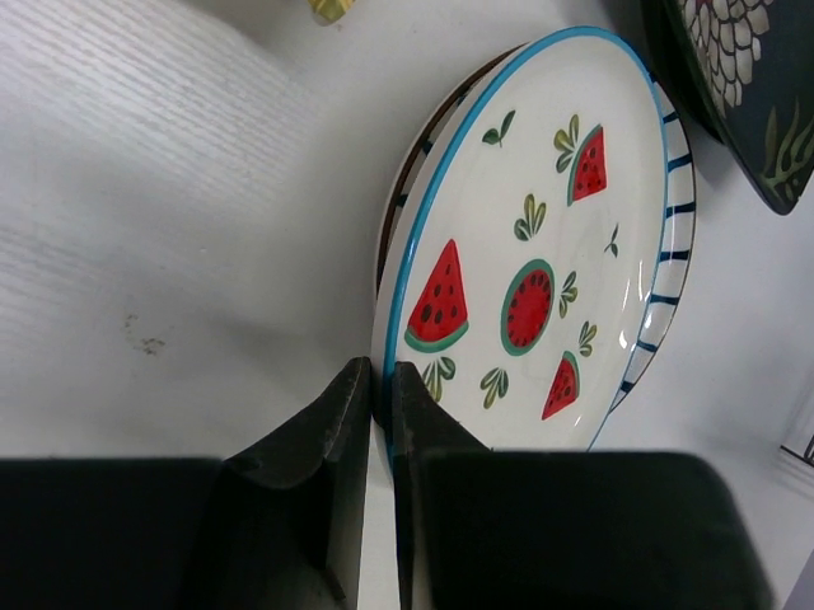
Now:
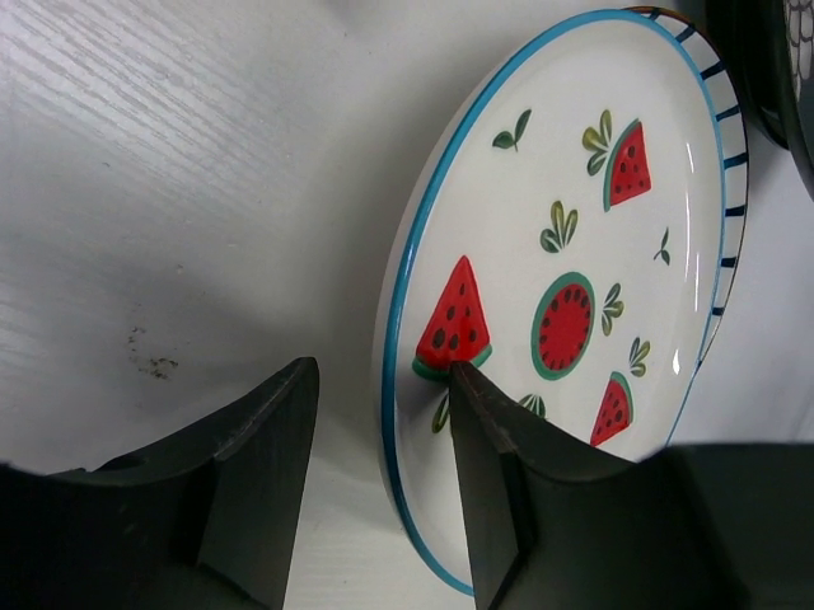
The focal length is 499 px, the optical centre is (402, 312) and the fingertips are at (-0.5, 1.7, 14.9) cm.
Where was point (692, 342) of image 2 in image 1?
[633, 327]
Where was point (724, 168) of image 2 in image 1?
[668, 170]
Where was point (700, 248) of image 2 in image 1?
[643, 243]
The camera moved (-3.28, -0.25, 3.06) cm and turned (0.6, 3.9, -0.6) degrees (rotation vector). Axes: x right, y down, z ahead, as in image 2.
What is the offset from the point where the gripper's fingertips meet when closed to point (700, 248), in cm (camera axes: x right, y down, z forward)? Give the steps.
In image 1: (643, 243)
Lens distortion: small
With the camera's turn undone = (643, 243) rotated by (-0.6, -3.9, 0.6) degrees = (603, 253)
Parallax in x = 603 − 700 = -97 px
Pixels from centre = 603 − 402 = 201 px
Depth = (focal length × move right − pixels from centre × move ahead) / parallax = (499 × (-3.28) − 201 × 3.06) / (-97) = (-1636.72 − 615.06) / (-97) = -2251.78 / (-97) = 23.2 cm
Right of the camera ≈ 14.0 cm
Down from the camera ≈ -3.0 cm
Offset = (right, down, depth) − fingertips = (14.0, -3.0, 23.2) − (-0.5, 1.7, 14.9) = (14.5, -4.7, 8.3) cm
Between the fingers? no
